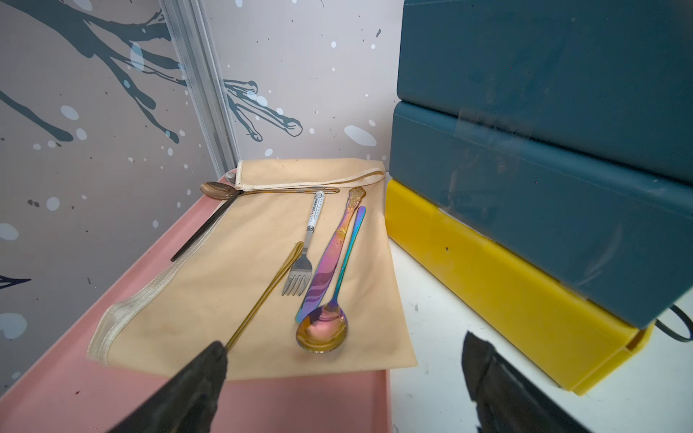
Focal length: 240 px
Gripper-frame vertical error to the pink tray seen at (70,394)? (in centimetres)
down by 10.1 centimetres

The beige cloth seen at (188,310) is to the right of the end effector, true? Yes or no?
no

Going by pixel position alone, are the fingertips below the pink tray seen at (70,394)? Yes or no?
no

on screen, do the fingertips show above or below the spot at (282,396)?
above

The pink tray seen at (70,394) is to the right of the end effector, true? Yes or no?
no

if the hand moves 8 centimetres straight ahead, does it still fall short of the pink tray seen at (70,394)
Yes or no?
no

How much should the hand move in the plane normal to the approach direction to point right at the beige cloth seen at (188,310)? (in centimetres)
left by 14.2 centimetres / down by 8.6 centimetres

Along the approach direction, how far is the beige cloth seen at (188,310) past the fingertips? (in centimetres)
roughly 9.7 centimetres

